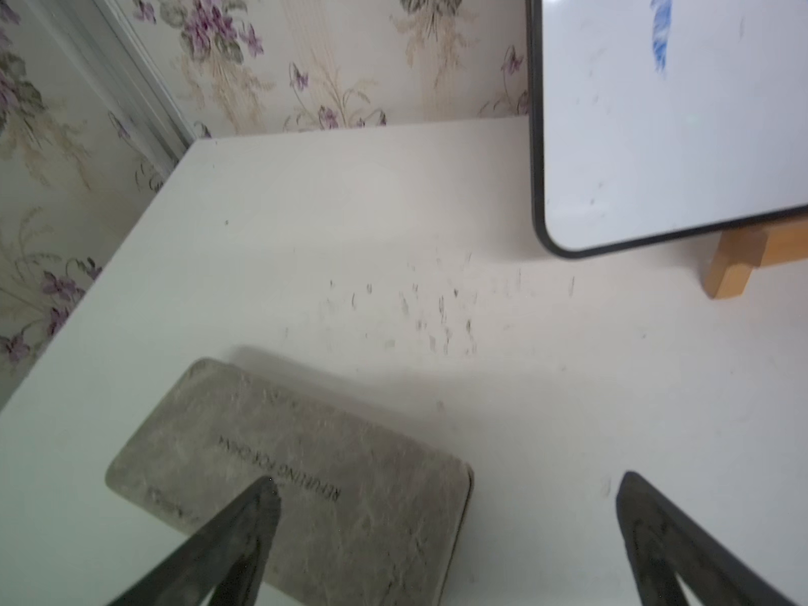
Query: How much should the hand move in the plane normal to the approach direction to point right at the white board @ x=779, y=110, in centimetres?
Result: right 16.4, then up 9.0
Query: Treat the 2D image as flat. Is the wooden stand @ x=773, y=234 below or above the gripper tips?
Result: above
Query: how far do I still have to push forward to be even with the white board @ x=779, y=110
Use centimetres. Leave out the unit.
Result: 12.7
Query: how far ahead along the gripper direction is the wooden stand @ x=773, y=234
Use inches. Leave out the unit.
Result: 4.2
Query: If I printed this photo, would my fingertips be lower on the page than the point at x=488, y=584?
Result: no
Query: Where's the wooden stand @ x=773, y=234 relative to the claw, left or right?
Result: right
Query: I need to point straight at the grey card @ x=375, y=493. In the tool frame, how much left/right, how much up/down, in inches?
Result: left 1.2, then down 1.8
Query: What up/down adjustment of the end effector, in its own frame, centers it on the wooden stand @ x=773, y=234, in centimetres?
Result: up 3.7
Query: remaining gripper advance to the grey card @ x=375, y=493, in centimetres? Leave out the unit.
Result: 3.1
